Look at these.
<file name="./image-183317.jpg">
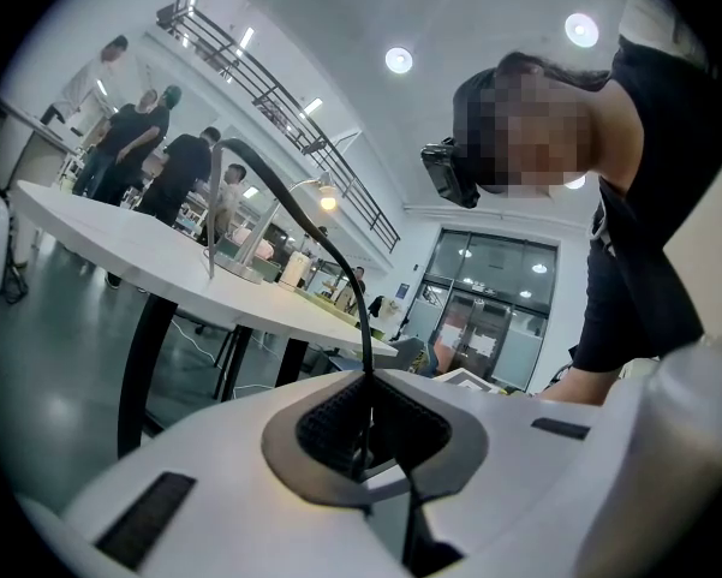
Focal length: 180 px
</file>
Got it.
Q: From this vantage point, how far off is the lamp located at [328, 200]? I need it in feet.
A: 2
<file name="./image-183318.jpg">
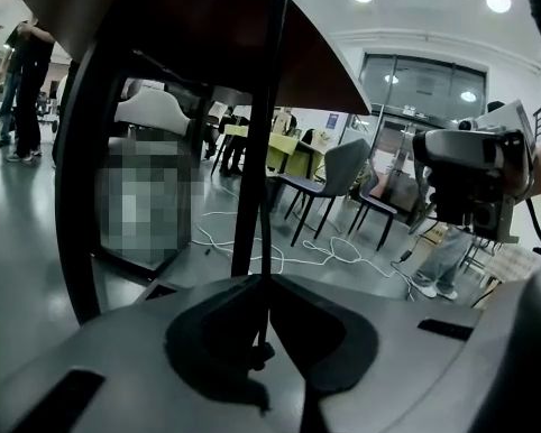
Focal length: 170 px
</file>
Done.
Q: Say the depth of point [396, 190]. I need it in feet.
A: 12
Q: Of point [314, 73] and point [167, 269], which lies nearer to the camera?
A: point [314, 73]
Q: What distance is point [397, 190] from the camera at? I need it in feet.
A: 12
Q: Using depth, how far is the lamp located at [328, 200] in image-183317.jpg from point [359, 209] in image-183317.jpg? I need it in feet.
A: 14
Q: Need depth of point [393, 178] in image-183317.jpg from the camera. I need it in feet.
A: 16
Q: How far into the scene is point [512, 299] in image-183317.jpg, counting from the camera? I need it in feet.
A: 12
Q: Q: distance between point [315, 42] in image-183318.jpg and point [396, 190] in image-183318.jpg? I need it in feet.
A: 15
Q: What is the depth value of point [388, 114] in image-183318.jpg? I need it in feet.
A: 11
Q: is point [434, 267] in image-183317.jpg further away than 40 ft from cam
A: no
